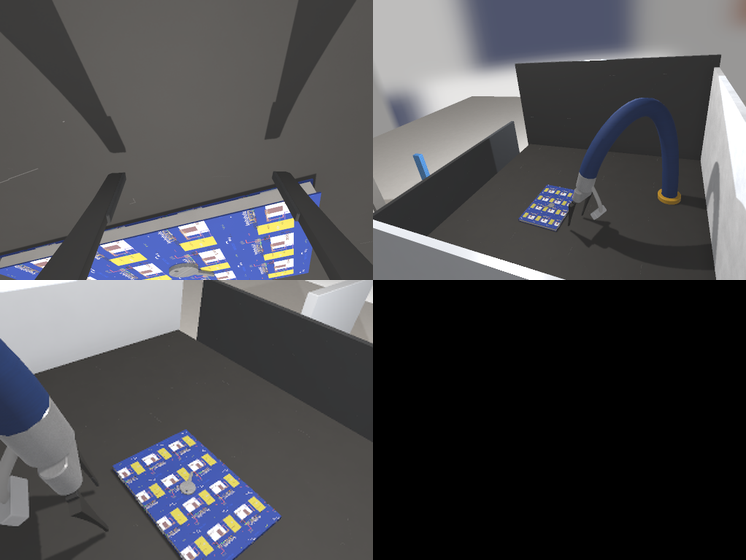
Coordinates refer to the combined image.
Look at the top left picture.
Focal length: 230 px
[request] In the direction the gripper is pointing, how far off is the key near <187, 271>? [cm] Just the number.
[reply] 3.7
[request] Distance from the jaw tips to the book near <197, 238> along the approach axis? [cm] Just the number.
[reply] 2.5
